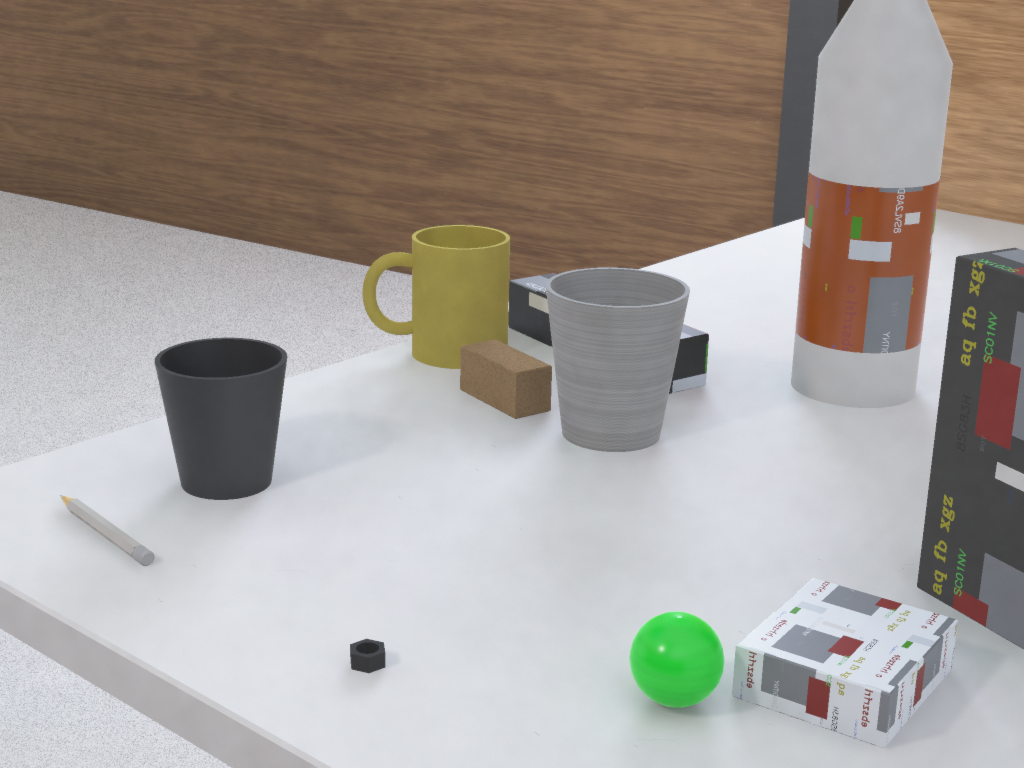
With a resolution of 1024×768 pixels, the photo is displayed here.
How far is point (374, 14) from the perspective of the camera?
442.5 cm

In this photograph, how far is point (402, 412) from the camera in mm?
1067

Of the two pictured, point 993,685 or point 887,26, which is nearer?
point 993,685

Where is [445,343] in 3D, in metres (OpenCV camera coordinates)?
(-0.048, -0.029, 1.148)

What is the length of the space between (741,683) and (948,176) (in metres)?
1.063

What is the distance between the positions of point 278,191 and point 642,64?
1.329 meters

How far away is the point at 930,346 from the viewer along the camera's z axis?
1.228m

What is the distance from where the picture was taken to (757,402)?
1100 millimetres

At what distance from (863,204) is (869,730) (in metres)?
0.456

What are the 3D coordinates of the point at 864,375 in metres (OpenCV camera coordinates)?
(0.242, -0.006, 1.086)

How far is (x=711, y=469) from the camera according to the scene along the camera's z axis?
3.227ft

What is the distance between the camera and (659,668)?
69.6cm

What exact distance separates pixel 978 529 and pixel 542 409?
35.6 centimetres

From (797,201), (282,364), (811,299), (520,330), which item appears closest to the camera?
(282,364)

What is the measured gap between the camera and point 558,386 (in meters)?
1.017

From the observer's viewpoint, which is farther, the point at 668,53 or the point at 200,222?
the point at 200,222

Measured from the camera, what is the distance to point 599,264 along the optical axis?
13.908 ft
